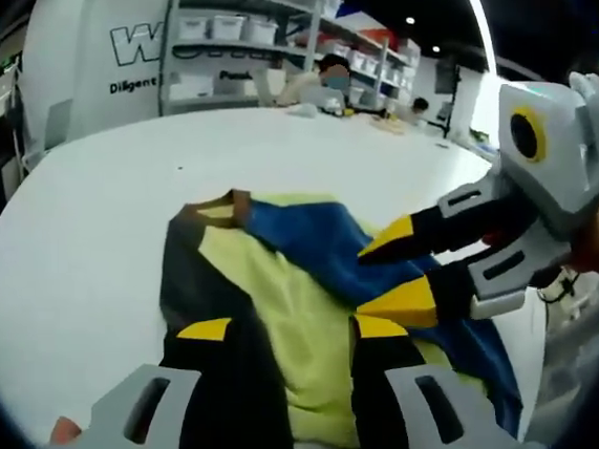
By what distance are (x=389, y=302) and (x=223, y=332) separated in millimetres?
85

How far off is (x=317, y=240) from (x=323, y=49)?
10.256ft

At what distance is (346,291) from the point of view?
0.160m

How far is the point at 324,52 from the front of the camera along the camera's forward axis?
7.478 ft

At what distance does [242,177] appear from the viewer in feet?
1.066

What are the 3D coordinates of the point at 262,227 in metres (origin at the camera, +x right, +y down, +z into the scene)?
(-0.035, 0.003, 0.213)

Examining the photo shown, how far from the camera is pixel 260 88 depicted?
1.343 m

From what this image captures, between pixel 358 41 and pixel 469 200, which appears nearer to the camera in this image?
pixel 469 200

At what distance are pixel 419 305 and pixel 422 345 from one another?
5.7 centimetres

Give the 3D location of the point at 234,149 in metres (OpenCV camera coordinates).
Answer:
(-0.132, -0.152, 0.423)

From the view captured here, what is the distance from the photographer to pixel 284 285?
17.2 centimetres

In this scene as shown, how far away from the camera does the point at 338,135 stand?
25.27 inches

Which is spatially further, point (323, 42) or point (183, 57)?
point (323, 42)

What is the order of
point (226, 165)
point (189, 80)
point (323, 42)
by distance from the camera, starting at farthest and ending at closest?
point (323, 42) > point (189, 80) > point (226, 165)

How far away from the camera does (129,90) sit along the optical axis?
4.718 feet

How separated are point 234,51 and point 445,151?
7.969ft

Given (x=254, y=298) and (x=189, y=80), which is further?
(x=189, y=80)

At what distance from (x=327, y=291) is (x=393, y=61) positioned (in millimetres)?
4974

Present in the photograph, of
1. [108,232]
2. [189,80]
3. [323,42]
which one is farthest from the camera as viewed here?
[323,42]

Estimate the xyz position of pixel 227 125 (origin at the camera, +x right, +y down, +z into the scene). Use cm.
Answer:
(-21.4, -29.3, 59.1)

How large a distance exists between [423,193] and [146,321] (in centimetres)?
46.6

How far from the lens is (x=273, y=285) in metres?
0.166

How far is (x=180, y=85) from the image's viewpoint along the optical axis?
1.444 m
